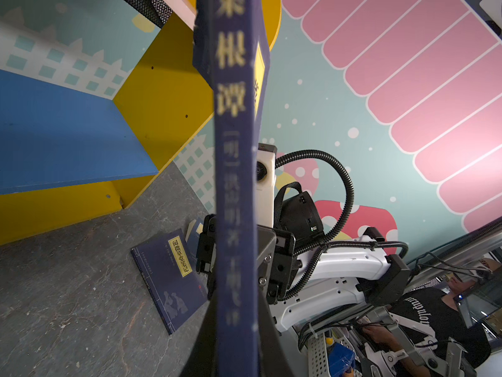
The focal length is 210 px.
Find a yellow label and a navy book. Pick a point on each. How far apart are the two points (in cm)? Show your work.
Yellow label: at (176, 245), depth ≈ 56.5 cm
Navy book: at (162, 257), depth ≈ 50.9 cm
Gap across the image ≈ 2.2 cm
Depth gap = 56.5 − 50.9 = 5.6 cm
Distance = √(gap across the image² + depth gap²) = √(2.2² + 5.6²) = 6.0 cm
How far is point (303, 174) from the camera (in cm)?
72.2
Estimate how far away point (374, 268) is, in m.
0.39
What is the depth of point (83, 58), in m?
0.57
